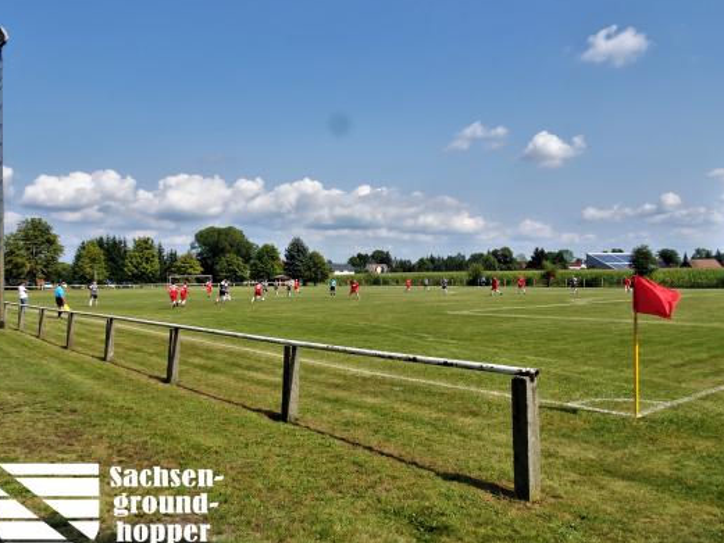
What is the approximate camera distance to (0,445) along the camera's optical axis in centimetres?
638

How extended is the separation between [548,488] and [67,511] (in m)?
4.24

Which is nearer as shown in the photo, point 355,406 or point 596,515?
point 596,515

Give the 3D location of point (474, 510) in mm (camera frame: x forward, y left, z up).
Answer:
(4861, -957, -2033)

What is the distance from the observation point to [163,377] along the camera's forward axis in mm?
11326

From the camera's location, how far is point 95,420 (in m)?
7.46

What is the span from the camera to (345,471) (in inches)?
226

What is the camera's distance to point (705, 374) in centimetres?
1166

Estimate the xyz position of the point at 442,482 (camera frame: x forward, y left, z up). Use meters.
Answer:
(5.51, -0.78, -2.03)

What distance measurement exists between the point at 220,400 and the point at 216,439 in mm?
2439

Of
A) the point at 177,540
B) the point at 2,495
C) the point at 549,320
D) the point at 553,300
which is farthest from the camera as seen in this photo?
the point at 553,300

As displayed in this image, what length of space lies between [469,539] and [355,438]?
9.48 feet

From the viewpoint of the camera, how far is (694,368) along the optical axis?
40.5 ft

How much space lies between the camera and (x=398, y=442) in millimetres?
6920

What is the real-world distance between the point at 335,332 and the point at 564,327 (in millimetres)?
8699

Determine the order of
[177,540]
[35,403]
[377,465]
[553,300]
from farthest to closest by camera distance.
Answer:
[553,300]
[35,403]
[377,465]
[177,540]

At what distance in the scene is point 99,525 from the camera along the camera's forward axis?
4497 millimetres

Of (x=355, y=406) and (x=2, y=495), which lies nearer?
(x=2, y=495)

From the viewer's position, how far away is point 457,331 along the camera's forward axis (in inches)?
819

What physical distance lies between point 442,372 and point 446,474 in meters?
5.82

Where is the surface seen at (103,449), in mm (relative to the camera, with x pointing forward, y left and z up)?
(6258, 2777, -1918)

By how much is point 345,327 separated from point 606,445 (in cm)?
1605

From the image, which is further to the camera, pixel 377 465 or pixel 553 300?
pixel 553 300
